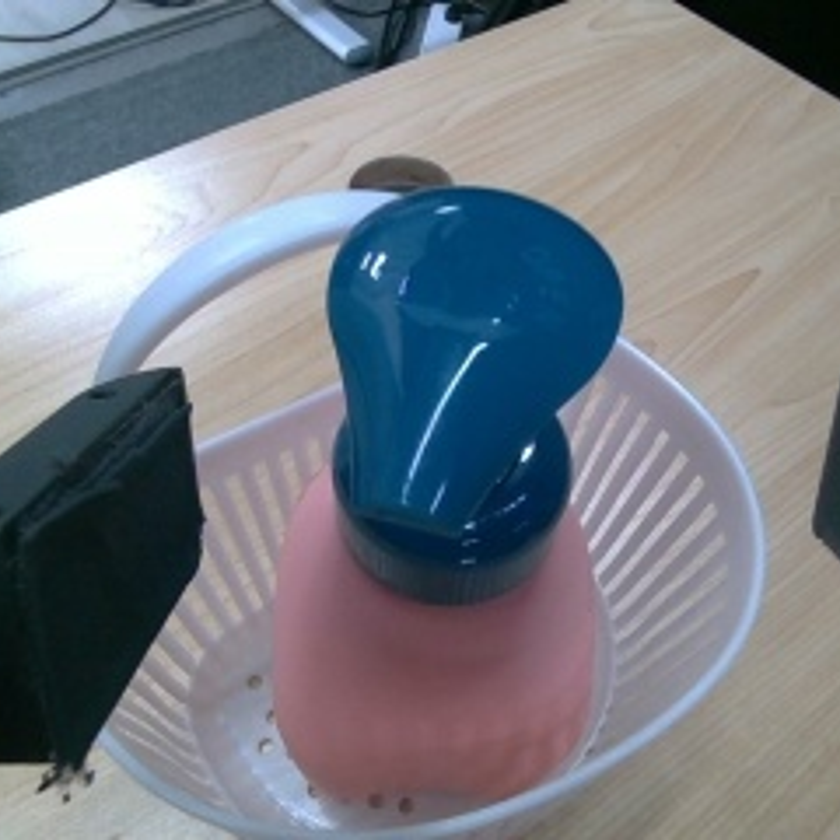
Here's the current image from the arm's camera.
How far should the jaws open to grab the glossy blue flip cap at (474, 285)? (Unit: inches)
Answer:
approximately 1.1 inches
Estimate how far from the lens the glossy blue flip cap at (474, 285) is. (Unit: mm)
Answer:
approximately 78 millimetres
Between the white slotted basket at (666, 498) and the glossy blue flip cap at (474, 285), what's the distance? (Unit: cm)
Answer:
approximately 12.2 centimetres
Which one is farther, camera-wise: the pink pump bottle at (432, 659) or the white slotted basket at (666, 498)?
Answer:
the white slotted basket
